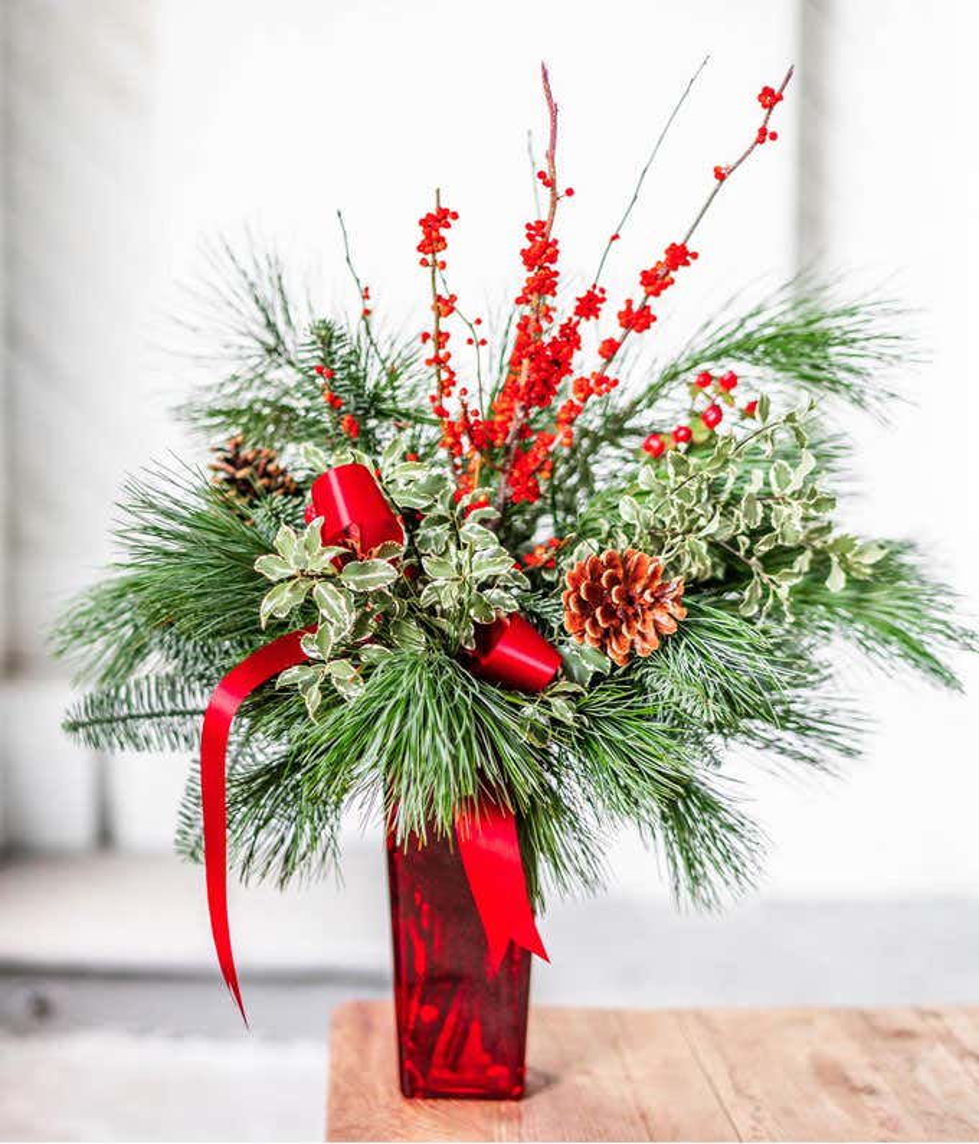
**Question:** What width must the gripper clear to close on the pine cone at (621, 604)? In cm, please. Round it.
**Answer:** 7

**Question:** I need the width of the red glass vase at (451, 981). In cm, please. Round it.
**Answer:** 8

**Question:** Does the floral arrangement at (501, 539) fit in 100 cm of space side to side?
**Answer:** Yes

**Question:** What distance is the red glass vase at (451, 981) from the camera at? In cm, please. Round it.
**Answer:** 113

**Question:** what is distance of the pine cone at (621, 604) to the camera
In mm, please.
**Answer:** 1035

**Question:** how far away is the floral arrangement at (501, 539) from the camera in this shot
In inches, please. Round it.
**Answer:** 45

